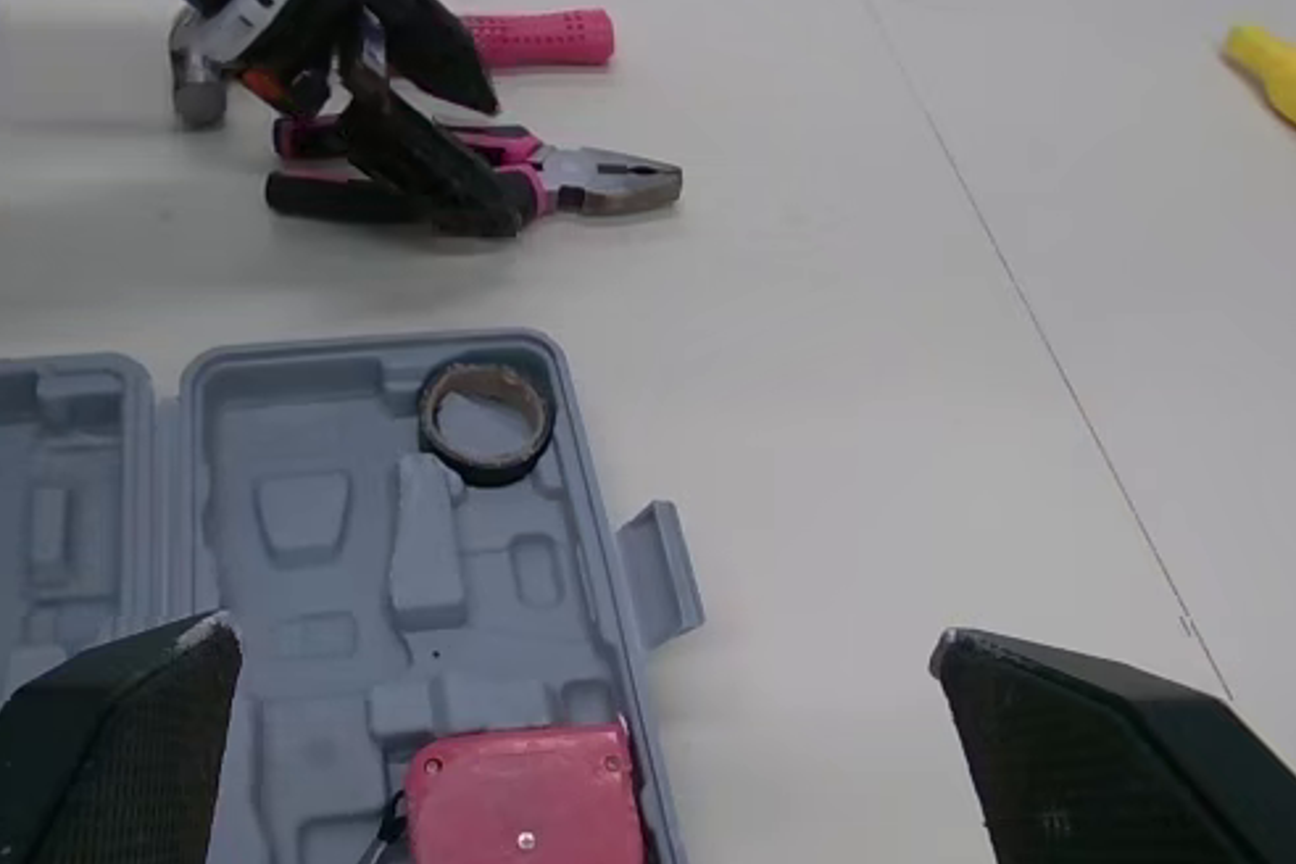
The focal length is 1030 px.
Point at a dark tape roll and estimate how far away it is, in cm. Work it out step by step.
Position in the image: (467, 378)
Opposite edges: (420, 424), (554, 424)
Size in pixels = 554 - 420 = 134 px
Physical size ≈ 4.1 cm
Depth = focal length * physical size / size in pixels = 1030 * 4.1 / 134 = 31.5 cm
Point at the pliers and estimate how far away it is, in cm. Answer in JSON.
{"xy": [543, 177], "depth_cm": 36.9}
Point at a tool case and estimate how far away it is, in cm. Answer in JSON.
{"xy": [406, 615], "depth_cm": 28.3}
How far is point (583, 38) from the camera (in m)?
0.416
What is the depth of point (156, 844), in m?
0.078
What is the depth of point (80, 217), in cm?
36.2
